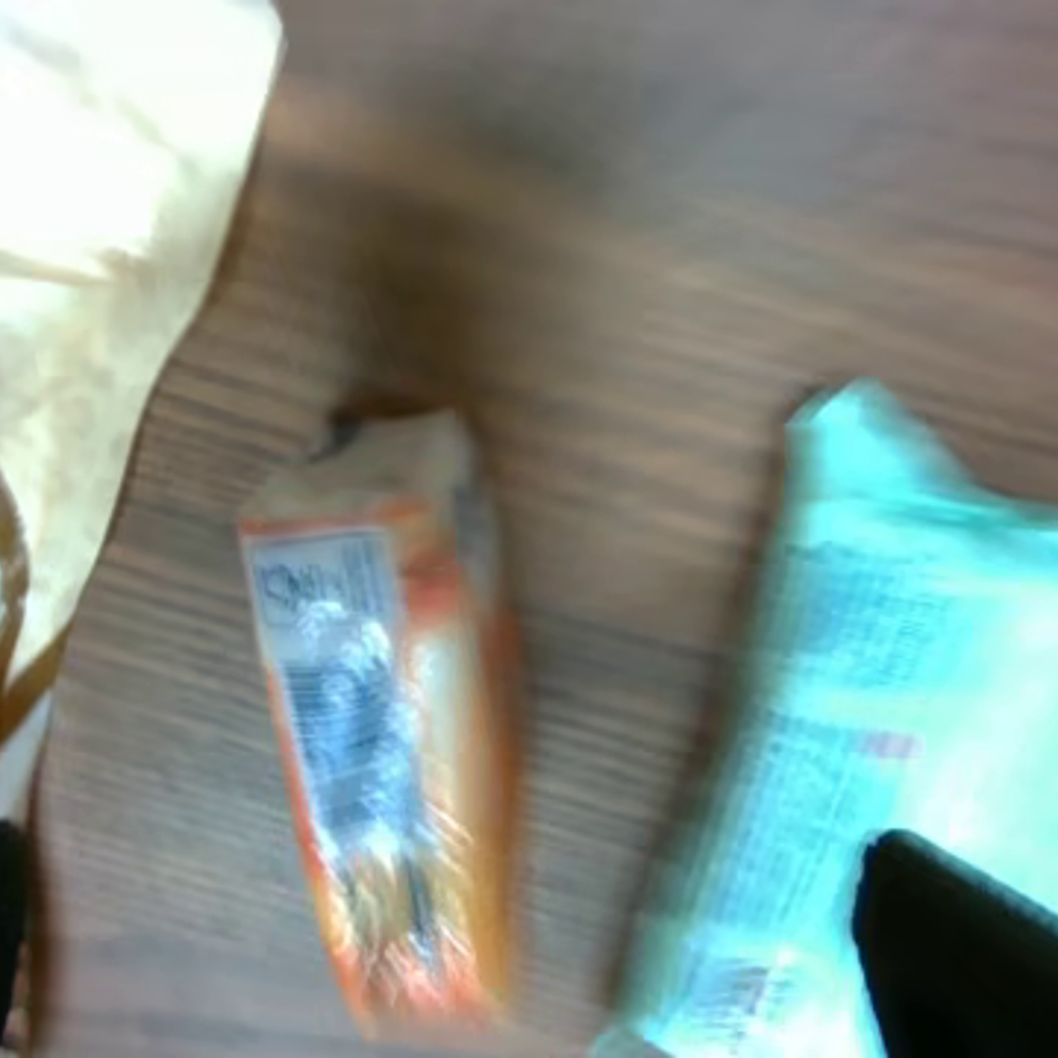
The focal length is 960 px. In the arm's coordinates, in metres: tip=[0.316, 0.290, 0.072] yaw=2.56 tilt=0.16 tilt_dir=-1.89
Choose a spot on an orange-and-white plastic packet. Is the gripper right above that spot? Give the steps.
Orange-and-white plastic packet: at (368, 524)
Going straight down, the gripper lands at: (455, 755)
Offset right in the picture ≈ -0.010 m
Offset up in the picture ≈ 0.029 m
Picture right, in the arm's axes = (cos(yaw), sin(yaw)) = (cos(2.56), sin(2.56)) = (-0.836, 0.549)
Picture up, in the arm's axes = (-sin(yaw), cos(yaw)) = (-0.549, -0.836)
Move = offset right × picture right + offset up × picture up = -0.010 × (-0.836, 0.549) + 0.029 × (-0.549, -0.836) = (-0.008, -0.030) m
New position = tip + move = (0.316, 0.290) + (-0.008, -0.030) = (0.308, 0.260) m
Distance to move = √((-0.008)² + (-0.030)²) = 0.031 m
Lined up (within 0.02 m)? 0.031 ≥ 0.02, so no
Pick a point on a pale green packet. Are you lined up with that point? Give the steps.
Pale green packet: at (1038, 686)
Going straight down, the gripper lands at: (455, 755)
Offset right in the picture ≈ 0.082 m
Offset up in the picture ≈ 0.000 m
Picture right, in the arm's axes = (cos(yaw), sin(yaw)) = (cos(2.56), sin(2.56)) = (-0.836, 0.549)
Picture up, in the arm's axes = (-sin(yaw), cos(yaw)) = (-0.549, -0.836)
Move = offset right × picture right + offset up × picture up = 0.082 × (-0.836, 0.549) + 0.000 × (-0.549, -0.836) = (-0.069, 0.045) m
New position = tip + move = (0.316, 0.290) + (-0.069, 0.045) = (0.247, 0.335) m
Distance to move = √((-0.069)² + 0.045²) = 0.082 m
Lined up (within 0.02 m)? 0.082 ≥ 0.02, so no
